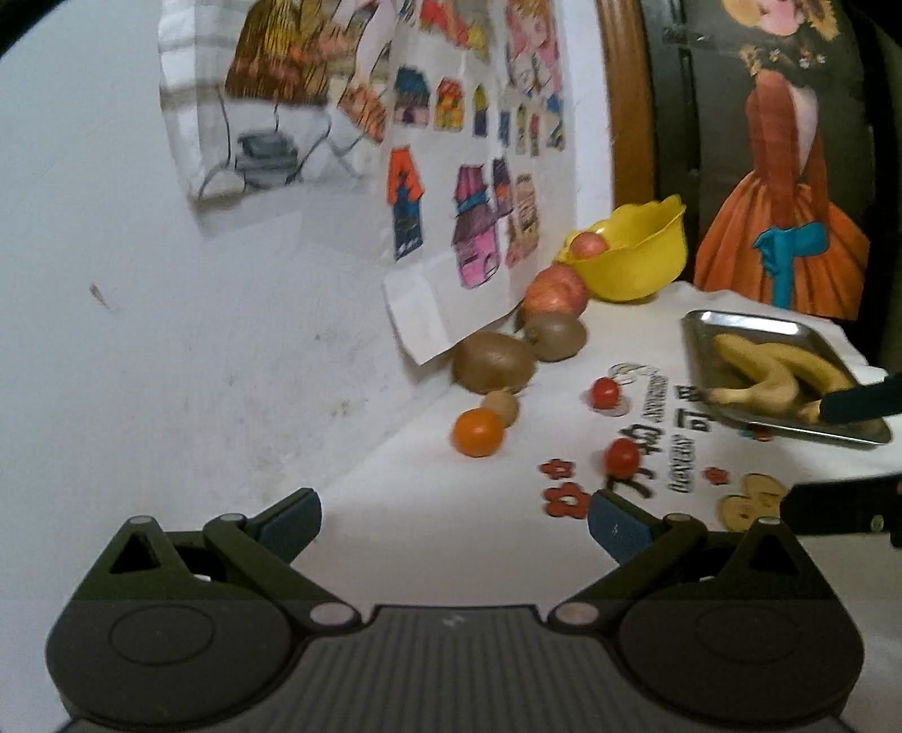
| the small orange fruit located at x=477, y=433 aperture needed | 32 millimetres |
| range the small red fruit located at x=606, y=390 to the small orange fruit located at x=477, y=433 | 116 millimetres |
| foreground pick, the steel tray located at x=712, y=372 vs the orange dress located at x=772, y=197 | the steel tray |
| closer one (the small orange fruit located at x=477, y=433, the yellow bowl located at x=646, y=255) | the small orange fruit |
